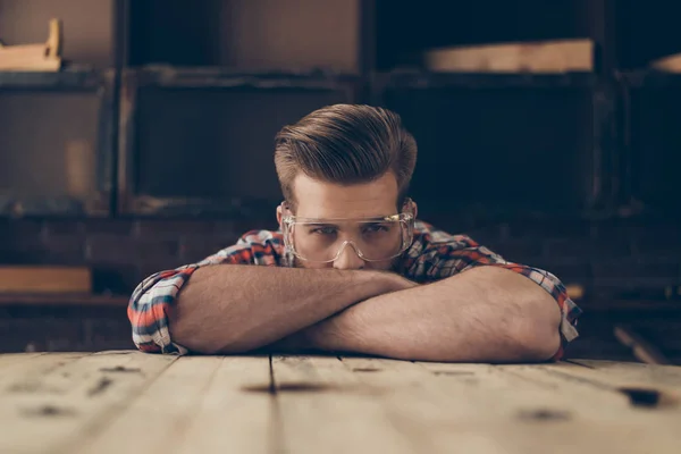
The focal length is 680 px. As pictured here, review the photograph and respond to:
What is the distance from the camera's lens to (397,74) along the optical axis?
2641 millimetres

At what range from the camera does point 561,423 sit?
0.66 meters

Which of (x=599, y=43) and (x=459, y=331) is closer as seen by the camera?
(x=459, y=331)

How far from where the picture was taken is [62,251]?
2.94m

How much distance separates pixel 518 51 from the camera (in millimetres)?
2719

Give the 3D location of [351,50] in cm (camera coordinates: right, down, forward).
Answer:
(5, -76, 293)

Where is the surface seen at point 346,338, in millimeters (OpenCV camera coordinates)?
(12, 219, 1330)

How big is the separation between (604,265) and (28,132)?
2.49 m

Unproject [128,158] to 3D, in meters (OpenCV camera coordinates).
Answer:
(-0.81, -0.26, 2.59)

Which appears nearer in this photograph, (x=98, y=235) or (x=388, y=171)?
(x=388, y=171)

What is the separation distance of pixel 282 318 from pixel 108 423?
2.38 feet

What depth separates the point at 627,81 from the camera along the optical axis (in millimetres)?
2662

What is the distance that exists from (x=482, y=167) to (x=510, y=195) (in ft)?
0.51

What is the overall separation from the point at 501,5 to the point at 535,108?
60 cm

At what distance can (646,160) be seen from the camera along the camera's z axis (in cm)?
267

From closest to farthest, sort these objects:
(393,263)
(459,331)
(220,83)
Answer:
(459,331) → (393,263) → (220,83)

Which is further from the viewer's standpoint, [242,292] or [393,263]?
[393,263]

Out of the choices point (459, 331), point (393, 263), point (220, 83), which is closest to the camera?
point (459, 331)

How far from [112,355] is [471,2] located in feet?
7.73

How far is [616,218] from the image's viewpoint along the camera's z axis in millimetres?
2648

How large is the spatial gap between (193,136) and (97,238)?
0.68 meters

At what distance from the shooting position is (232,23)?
2.93 meters

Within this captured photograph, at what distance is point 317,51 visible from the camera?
2.94 meters
